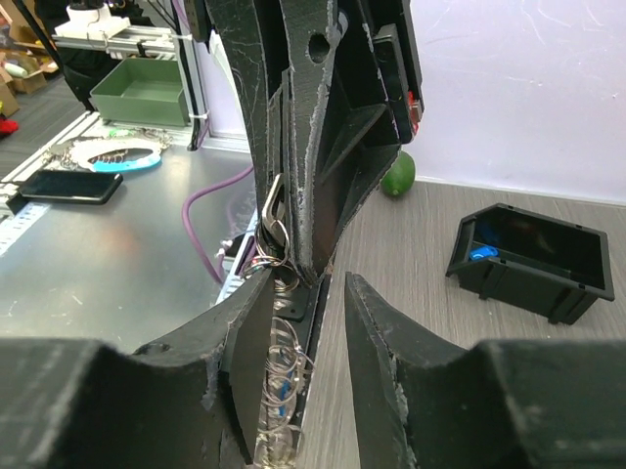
> Is the surface at column 68, row 65 farther from the camera than the green blob near column 398, row 176? Yes or no?
Yes
> So how far is the green blob near column 398, row 176 from the surface at column 467, row 20, in m?
0.253 metres
> depth of the surface at column 202, row 142
Report lengths in m.
0.767 metres
> Say whether the surface at column 402, row 64 is located less than 0.08 metres from the camera that shot this. Yes or no?
No
> What's the camera depth reading for the surface at column 67, row 203, in m?
0.630 metres
> What depth does the camera see the surface at column 273, row 219 at, in m?
0.135 metres
